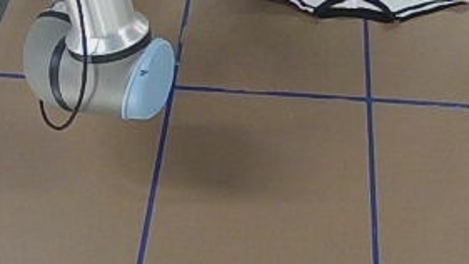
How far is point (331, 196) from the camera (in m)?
1.116
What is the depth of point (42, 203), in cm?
110.6
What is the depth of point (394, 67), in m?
1.287
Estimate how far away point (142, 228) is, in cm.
108.0
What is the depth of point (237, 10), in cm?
137.7
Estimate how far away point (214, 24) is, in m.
1.354
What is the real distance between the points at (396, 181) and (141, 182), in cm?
46.8
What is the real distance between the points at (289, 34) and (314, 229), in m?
0.454
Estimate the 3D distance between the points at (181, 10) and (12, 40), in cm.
36.6
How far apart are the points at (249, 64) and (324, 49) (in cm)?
16.5
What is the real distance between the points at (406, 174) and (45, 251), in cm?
65.5
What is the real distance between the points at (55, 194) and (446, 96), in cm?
78.0
